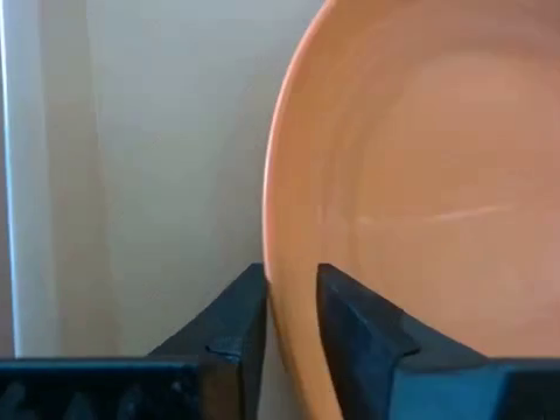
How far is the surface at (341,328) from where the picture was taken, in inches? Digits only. 3.1
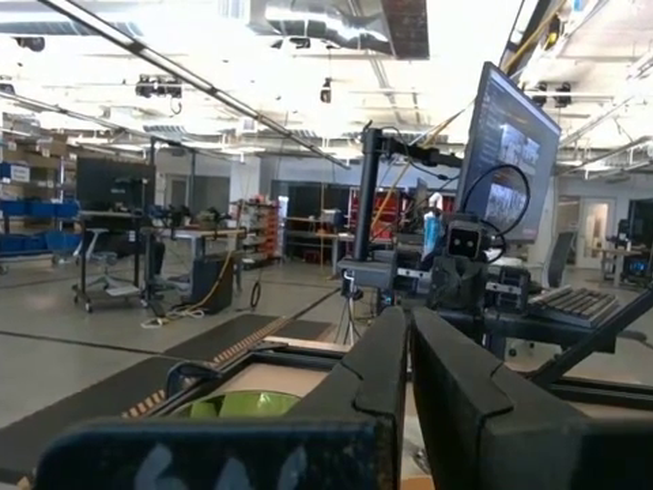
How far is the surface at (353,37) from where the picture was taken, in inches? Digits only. 154.7
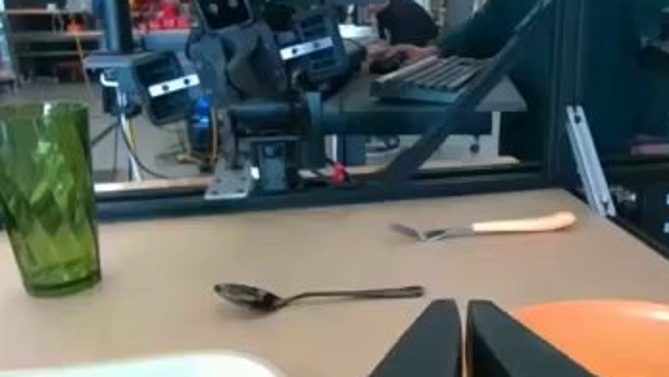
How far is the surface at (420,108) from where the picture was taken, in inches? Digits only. 32.0
